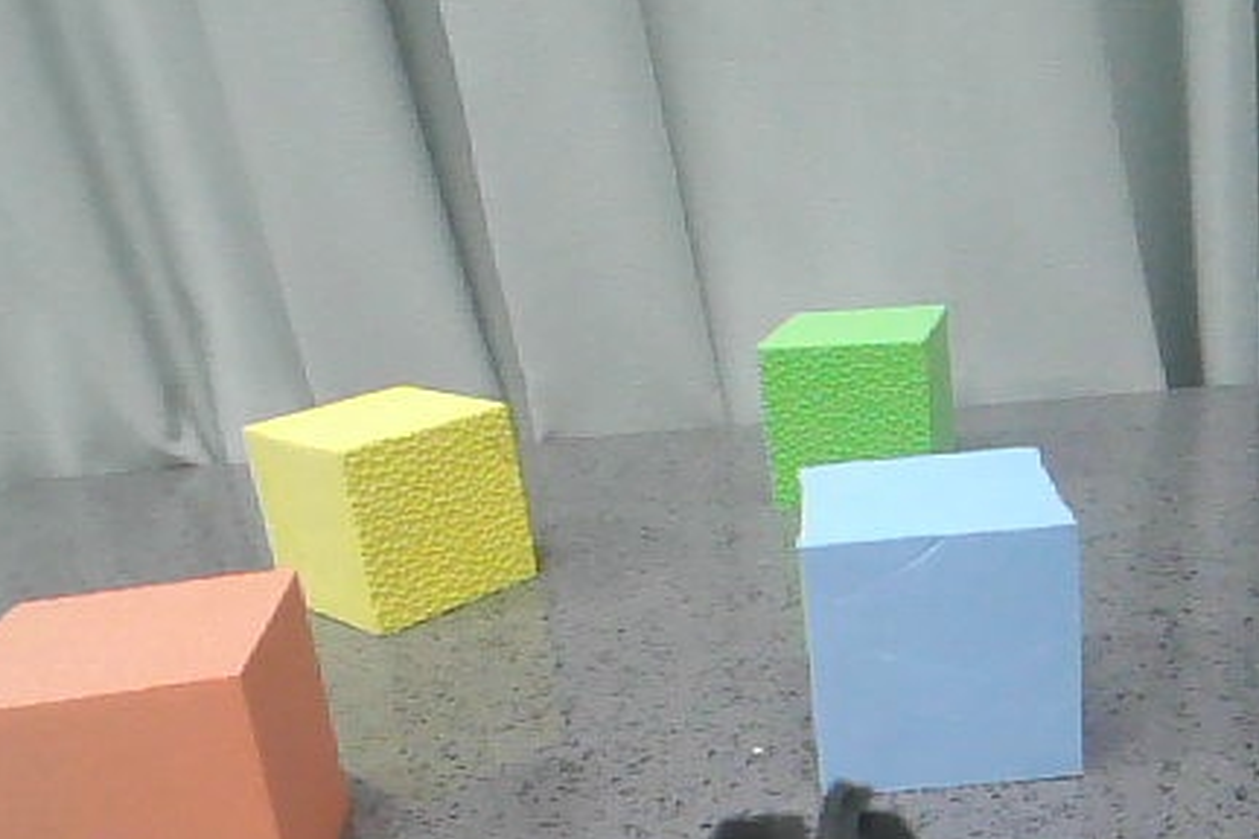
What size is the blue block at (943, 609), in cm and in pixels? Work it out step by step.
True size ≈ 8.0 cm
Opposite edges: (931, 455), (958, 783)
Apparent size = sqrt((958 - 931)^2 + (783 - 455)^2) = 329 px
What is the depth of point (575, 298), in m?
0.62
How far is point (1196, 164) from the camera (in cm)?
61.2
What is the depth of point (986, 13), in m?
0.58
